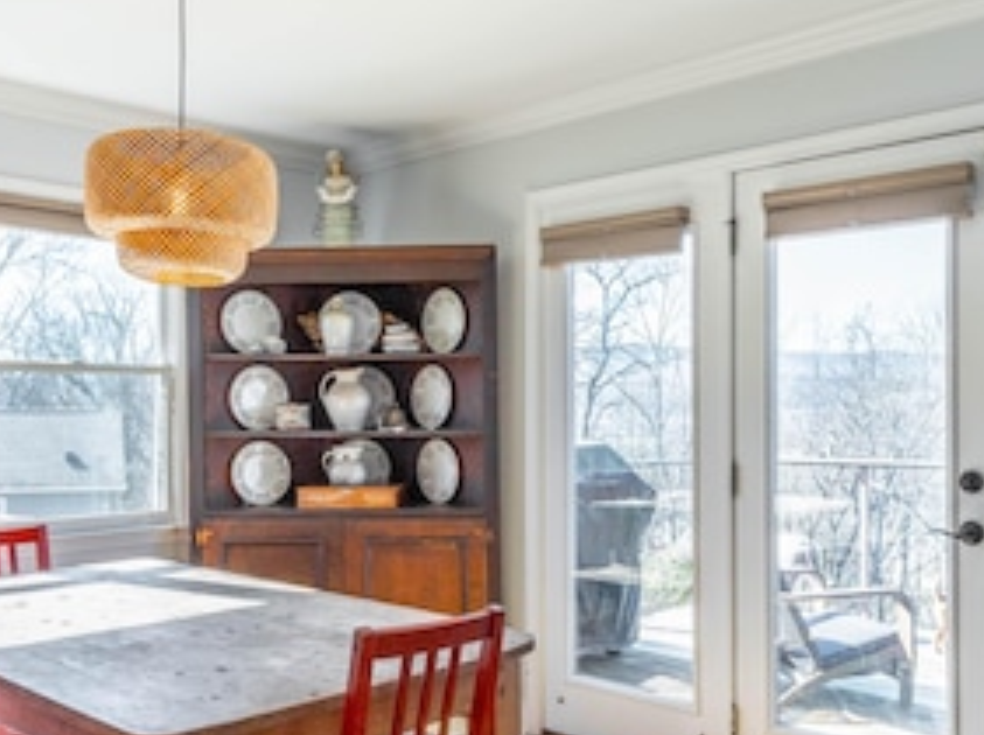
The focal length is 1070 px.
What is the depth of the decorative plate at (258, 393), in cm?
427.0
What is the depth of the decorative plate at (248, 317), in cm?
424.2
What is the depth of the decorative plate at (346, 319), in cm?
423.0
